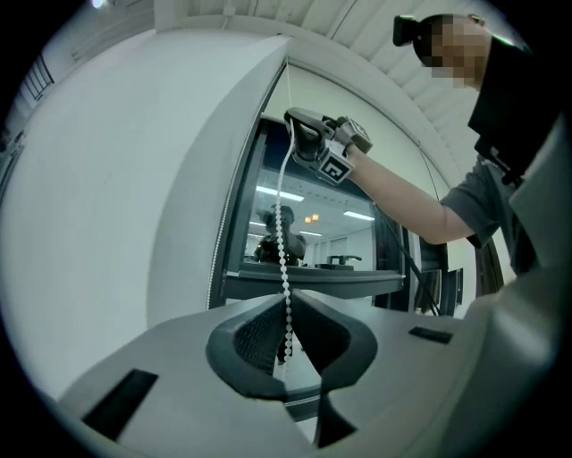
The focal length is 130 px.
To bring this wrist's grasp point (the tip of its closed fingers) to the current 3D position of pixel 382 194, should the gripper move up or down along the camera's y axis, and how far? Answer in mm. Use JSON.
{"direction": "up", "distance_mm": 119}

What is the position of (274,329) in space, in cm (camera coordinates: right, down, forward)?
(-0.8, 7.2, 8.1)

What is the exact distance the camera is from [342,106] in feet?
2.063

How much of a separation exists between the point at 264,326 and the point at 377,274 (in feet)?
2.083

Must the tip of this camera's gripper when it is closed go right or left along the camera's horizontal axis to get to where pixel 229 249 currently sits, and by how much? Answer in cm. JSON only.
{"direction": "left", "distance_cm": 16.7}

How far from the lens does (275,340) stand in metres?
0.081

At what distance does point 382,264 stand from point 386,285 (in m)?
0.189

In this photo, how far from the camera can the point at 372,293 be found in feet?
1.605

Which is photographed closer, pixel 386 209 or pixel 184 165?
pixel 184 165

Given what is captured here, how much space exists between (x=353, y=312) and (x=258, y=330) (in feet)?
0.179

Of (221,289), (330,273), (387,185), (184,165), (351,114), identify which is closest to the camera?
(184,165)

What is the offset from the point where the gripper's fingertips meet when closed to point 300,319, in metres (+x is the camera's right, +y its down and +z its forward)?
(0.003, 0.015, -0.021)

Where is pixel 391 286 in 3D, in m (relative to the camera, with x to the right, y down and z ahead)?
(0.530, 0.297, 0.544)

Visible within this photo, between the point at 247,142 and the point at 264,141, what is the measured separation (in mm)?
96

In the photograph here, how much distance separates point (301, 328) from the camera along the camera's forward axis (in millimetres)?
87

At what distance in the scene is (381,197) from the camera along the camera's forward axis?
0.236 meters

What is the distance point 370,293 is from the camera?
1.595ft

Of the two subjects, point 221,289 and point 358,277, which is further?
point 358,277

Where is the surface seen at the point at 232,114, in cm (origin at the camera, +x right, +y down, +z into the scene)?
(-10.4, -22.1, 20.6)

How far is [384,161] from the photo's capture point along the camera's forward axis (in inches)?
23.87

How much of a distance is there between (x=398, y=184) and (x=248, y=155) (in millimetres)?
415

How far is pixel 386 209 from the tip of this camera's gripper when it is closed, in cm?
25.8

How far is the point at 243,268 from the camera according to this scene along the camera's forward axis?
1.210 ft

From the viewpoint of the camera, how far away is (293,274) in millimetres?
404

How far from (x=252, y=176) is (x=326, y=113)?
52.9 centimetres

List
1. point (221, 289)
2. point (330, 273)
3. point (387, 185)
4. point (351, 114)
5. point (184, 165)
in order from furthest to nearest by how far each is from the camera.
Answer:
1. point (351, 114)
2. point (330, 273)
3. point (221, 289)
4. point (387, 185)
5. point (184, 165)

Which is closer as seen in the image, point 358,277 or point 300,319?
point 300,319
